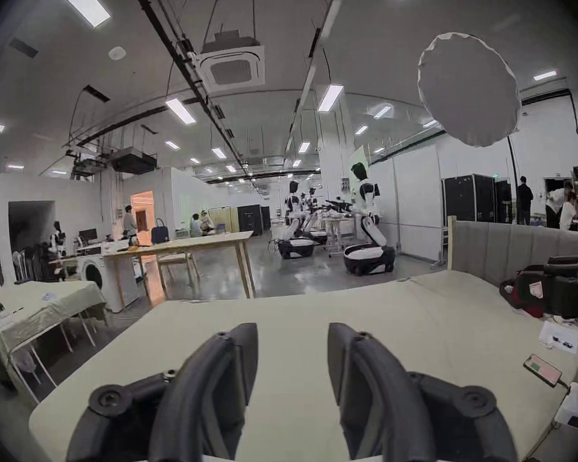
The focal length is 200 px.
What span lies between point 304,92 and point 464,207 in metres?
4.750

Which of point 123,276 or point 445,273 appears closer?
point 445,273

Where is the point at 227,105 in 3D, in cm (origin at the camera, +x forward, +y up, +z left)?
(579.1, 434.6, 210.9)

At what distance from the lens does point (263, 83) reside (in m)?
2.856

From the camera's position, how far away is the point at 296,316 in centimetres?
85.2

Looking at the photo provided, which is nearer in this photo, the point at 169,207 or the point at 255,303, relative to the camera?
the point at 255,303

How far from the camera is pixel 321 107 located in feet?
13.594

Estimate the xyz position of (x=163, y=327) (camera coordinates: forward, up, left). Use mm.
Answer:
(768, -463, 618)

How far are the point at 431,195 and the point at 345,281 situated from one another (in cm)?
181.5

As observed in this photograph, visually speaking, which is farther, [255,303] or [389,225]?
[389,225]

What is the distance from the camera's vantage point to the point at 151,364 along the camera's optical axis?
1.616ft

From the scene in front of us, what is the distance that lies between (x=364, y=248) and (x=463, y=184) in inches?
111.75

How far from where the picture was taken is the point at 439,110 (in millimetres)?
1039

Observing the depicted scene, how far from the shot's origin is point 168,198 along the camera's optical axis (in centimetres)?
608.1

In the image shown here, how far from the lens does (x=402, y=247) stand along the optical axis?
3.176 meters

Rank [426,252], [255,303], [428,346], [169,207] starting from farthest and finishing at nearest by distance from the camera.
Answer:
[169,207] → [426,252] → [255,303] → [428,346]

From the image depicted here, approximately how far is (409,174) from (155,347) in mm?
3644

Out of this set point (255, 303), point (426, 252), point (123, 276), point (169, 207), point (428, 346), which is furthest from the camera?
point (169, 207)

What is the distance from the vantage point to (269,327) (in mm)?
771

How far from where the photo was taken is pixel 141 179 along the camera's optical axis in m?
5.928

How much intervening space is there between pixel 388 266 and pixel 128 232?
14.925 ft

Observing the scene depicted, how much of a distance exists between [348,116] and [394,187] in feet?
12.705

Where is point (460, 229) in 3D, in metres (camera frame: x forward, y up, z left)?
(0.988, 0.027, -1.131)
